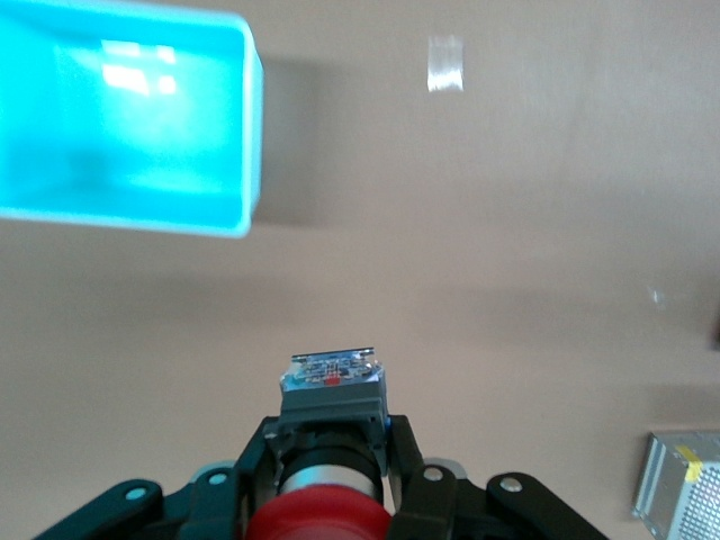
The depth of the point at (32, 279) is 32 cm.
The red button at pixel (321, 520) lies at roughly 10 cm from the camera.
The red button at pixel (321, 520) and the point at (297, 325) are 25 cm apart.
